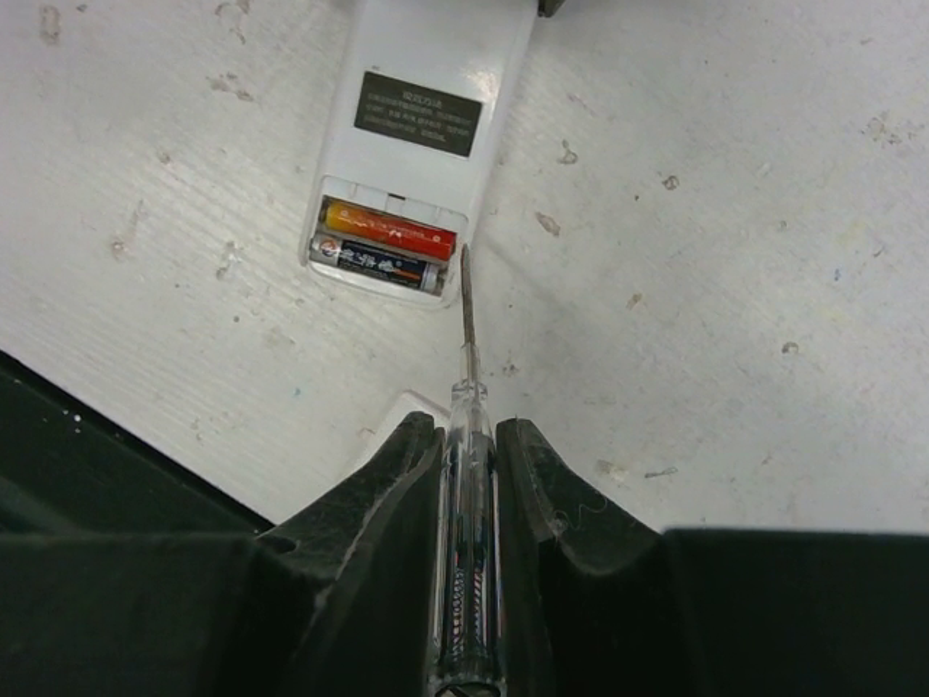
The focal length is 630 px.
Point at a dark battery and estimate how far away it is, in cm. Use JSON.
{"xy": [337, 253], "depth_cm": 20.7}
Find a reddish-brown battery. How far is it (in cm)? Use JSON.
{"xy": [405, 235], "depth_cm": 20.5}
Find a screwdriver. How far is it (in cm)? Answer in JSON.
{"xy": [465, 642], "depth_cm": 9.4}
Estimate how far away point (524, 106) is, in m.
0.211
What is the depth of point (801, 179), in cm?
22.0
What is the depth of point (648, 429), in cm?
24.2
